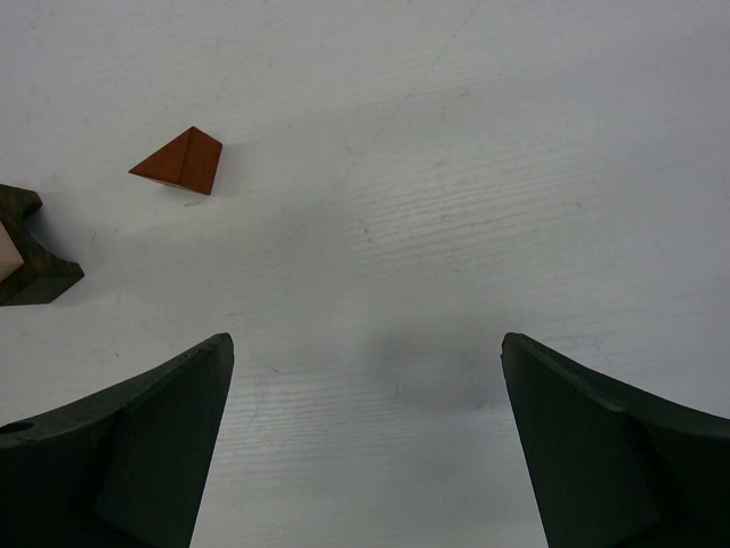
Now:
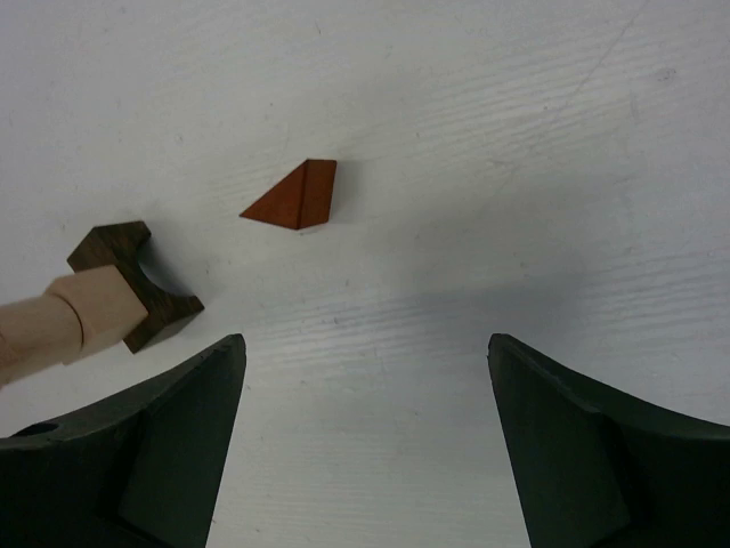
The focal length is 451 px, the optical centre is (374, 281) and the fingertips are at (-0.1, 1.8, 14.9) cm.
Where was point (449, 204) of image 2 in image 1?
[311, 181]
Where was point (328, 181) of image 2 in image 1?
[212, 156]
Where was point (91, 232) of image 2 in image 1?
out of view
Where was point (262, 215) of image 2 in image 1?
[150, 171]
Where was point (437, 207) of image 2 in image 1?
[301, 183]
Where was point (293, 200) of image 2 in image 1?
[178, 158]
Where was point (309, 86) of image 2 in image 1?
[205, 85]
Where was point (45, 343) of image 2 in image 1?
out of view
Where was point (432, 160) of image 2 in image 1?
[299, 146]
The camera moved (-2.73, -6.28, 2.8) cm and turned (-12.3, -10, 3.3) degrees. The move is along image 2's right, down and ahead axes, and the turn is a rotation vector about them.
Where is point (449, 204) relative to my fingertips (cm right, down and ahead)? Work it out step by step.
Same point in image 1: (311, 181)
Lens distortion: small
With the camera's turn undone = (311, 181) rotated by (12.3, 10, -3.3) degrees = (380, 76)
Parallax in y = 76 - 204 = -128 px
Pixels from centre = 76 - 281 = -205 px
Depth = (focal length × move down - pixels from centre × move ahead) / parallax = (451 × (-6.28) - (-205) × 2.8) / (-128) = (-2832.28 - (-574)) / (-128) = -2258.28 / (-128) = 17.6 cm
Right of the camera = (x - centre x) × depth / focal length = (449 - 374) × 17.6 / 451 = 2.9 cm
Down from the camera = (y - centre y) × depth / focal length = (204 - 281) × 17.6 / 451 = -3.0 cm
Offset = (right, down, depth) - fingertips = (2.9, -3.0, 17.6) - (-0.1, 1.8, 14.9) = (3.0, -4.8, 2.7) cm
Between the fingers? no
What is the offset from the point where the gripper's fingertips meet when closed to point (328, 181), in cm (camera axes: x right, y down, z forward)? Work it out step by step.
Same point in image 1: (212, 156)
Lens distortion: small
With the camera's turn undone = (212, 156) rotated by (12.3, 10, -3.3) degrees = (277, 61)
Parallax in y = 61 - 181 = -120 px
Pixels from centre = 61 - 281 = -220 px
Depth = (focal length × move down - pixels from centre × move ahead) / parallax = (451 × (-6.28) - (-220) × 2.8) / (-120) = (-2832.28 - (-616)) / (-120) = -2216.28 / (-120) = 18.5 cm
Right of the camera = (x - centre x) × depth / focal length = (328 - 374) × 18.5 / 451 = -1.9 cm
Down from the camera = (y - centre y) × depth / focal length = (181 - 281) × 18.5 / 451 = -4.1 cm
Offset = (right, down, depth) - fingertips = (-1.9, -4.1, 18.5) - (-0.1, 1.8, 14.9) = (-1.8, -5.9, 3.6) cm
Between the fingers? no
